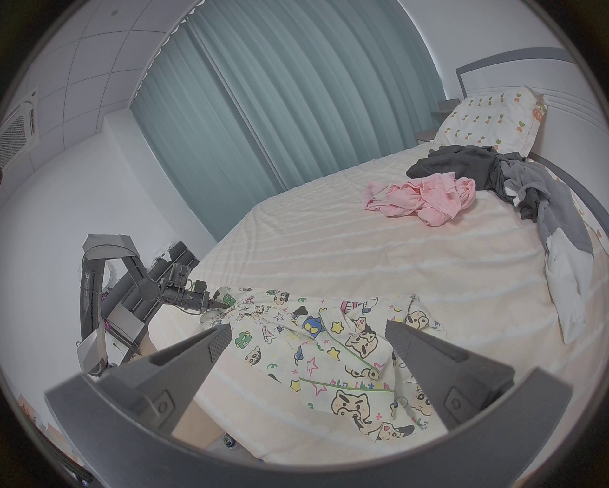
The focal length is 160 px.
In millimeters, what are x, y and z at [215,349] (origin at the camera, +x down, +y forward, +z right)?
(56, 72, -47)

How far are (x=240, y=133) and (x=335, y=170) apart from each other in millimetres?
1023

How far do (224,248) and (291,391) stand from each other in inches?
38.08

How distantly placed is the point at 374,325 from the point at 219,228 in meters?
2.56

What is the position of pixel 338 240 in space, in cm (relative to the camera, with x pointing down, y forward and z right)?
(-1.0, 49.8, 10.4)

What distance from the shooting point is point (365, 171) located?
910mm

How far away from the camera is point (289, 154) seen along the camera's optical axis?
1.45 m

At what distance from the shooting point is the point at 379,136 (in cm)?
115.0

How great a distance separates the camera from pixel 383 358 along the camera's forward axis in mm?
174

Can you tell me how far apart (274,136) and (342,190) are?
1.03 metres

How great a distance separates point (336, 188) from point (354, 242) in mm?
542

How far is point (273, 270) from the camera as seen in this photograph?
54.3 cm

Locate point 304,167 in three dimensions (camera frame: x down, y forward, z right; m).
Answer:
(-0.740, 1.502, -0.002)

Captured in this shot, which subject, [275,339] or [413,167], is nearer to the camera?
[275,339]

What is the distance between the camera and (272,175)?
161.7 centimetres

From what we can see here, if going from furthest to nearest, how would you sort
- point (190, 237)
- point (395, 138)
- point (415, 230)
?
1. point (190, 237)
2. point (395, 138)
3. point (415, 230)

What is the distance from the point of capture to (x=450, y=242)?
284mm

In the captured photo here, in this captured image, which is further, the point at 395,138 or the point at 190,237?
the point at 190,237

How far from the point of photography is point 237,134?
1400mm

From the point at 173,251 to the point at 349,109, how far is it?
2.71m

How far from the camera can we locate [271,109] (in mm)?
1205

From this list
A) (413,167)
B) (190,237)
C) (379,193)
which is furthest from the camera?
(190,237)

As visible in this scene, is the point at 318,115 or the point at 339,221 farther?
the point at 318,115
